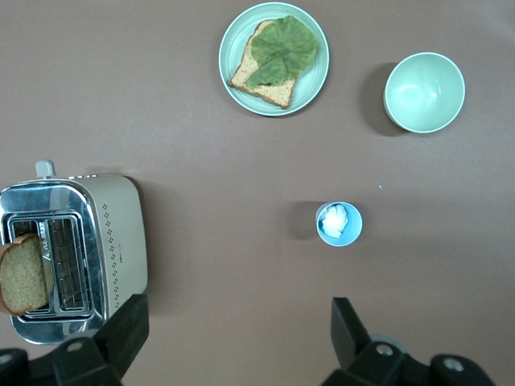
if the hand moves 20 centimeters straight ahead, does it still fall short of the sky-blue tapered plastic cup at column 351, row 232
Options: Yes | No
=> Yes
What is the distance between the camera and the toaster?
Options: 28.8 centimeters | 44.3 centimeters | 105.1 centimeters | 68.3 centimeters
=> 44.3 centimeters
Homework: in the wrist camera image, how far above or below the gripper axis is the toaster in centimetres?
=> up: 0.7 centimeters
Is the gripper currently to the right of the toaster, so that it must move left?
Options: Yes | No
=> Yes
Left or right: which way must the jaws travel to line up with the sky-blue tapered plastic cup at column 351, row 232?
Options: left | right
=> right
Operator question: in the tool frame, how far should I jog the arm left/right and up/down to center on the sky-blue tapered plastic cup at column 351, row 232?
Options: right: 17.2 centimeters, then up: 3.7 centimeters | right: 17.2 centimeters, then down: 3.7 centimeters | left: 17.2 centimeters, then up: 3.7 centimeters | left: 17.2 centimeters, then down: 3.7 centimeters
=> right: 17.2 centimeters, then down: 3.7 centimeters
